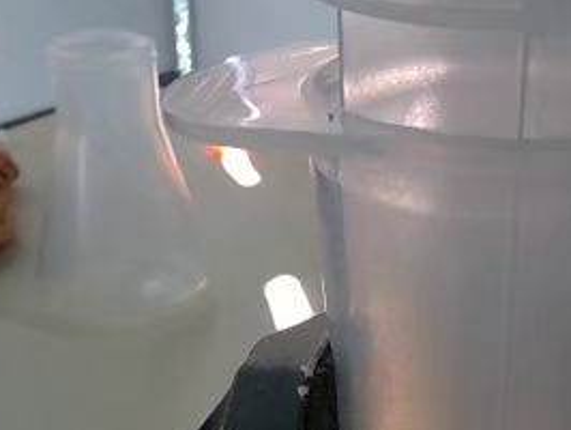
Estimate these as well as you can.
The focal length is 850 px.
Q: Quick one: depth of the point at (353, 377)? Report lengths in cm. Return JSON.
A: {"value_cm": 9}
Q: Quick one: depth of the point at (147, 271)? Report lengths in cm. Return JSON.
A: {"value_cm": 43}
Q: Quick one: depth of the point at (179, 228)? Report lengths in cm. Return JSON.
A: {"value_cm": 44}
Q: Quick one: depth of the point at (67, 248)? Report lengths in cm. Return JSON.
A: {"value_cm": 43}
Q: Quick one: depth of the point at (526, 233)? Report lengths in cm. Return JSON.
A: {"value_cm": 7}
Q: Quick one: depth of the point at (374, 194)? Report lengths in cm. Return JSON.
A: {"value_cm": 8}
